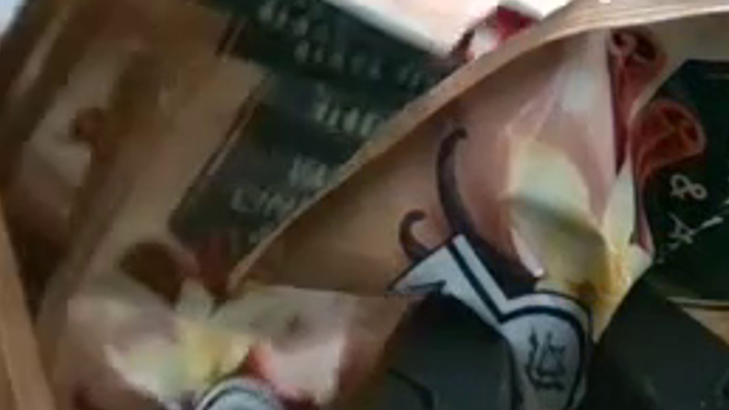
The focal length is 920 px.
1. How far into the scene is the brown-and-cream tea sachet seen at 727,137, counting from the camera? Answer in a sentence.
The camera sees the brown-and-cream tea sachet seen at 727,137 at a depth of 3.6 inches.
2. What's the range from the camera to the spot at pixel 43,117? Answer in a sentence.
The depth of the spot at pixel 43,117 is 5.3 inches.
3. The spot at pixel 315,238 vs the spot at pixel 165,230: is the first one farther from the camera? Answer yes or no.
No.
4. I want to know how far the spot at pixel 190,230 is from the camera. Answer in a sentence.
From the lens, the spot at pixel 190,230 is about 5.3 inches away.
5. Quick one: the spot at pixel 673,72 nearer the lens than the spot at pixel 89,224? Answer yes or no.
Yes.
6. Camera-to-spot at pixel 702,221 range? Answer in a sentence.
From the lens, the spot at pixel 702,221 is about 3.8 inches away.
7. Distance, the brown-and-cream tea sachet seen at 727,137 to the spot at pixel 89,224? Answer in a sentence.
The distance separating the brown-and-cream tea sachet seen at 727,137 and the spot at pixel 89,224 is roughly 3.4 inches.
